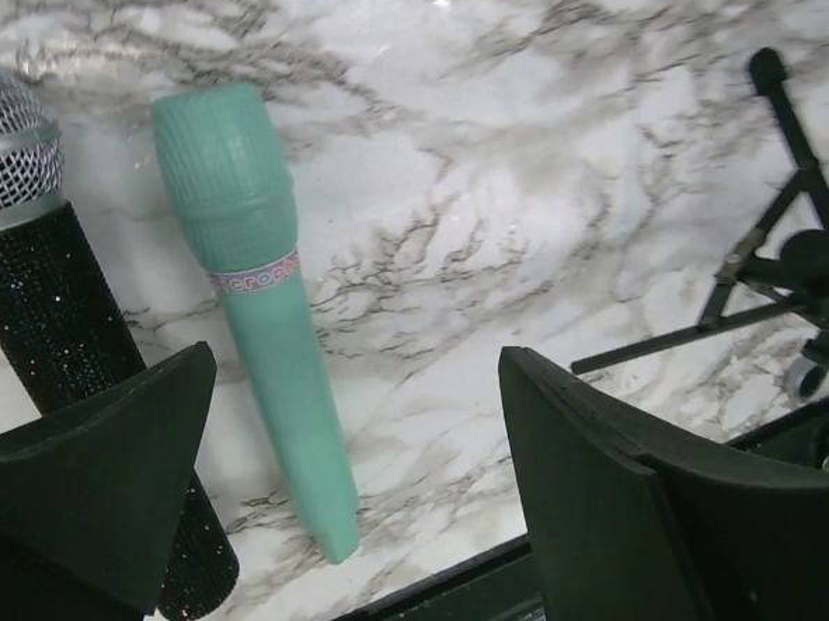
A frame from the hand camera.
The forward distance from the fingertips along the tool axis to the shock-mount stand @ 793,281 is 3 inches.
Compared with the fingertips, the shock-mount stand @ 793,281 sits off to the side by 7 inches right.
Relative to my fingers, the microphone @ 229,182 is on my left.
